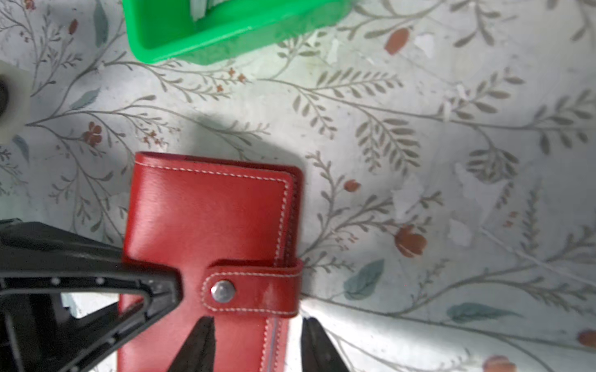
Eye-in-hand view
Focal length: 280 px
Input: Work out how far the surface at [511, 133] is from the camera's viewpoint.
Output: 11.7 cm
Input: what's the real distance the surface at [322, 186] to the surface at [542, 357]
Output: 10.2 cm
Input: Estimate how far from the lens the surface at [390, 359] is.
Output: 13.4 cm
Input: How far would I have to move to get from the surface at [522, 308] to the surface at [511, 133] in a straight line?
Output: 6.3 cm
